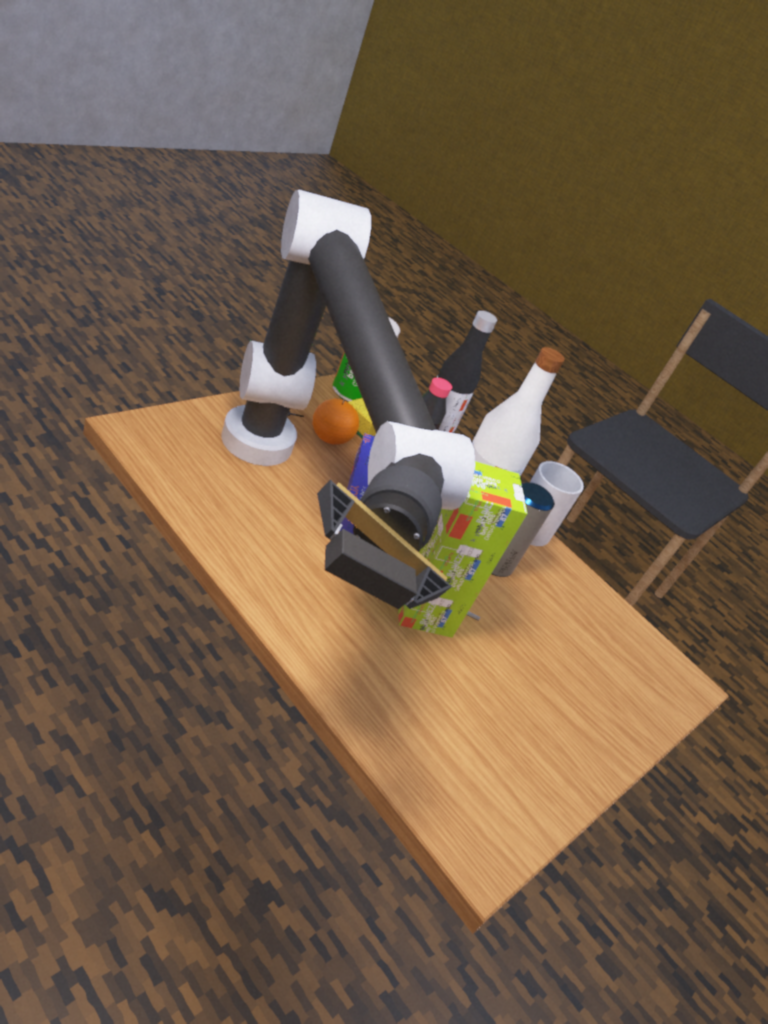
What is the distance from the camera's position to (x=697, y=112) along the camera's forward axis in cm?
339.4

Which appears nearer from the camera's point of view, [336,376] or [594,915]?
[336,376]

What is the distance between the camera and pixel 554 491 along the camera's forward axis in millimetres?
1148

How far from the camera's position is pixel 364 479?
1.121 metres

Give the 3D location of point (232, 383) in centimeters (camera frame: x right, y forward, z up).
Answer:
(-50.4, 274.5, 42.7)

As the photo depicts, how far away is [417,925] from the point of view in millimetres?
1599

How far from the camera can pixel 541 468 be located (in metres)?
1.188

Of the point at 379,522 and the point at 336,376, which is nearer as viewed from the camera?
the point at 379,522

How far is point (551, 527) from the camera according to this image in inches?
46.85

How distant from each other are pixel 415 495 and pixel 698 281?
331.0cm

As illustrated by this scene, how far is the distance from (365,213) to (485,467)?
318mm

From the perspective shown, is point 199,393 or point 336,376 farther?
point 199,393

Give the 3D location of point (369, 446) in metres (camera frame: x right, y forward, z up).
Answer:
(-0.021, 1.183, 0.094)

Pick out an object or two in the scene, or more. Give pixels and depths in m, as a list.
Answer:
- block (370, 569): 0.642 m

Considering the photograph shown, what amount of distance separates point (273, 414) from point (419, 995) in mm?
1109

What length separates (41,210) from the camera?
124.84 inches

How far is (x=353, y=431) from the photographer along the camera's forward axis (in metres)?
1.202

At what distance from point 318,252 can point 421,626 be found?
17.68 inches
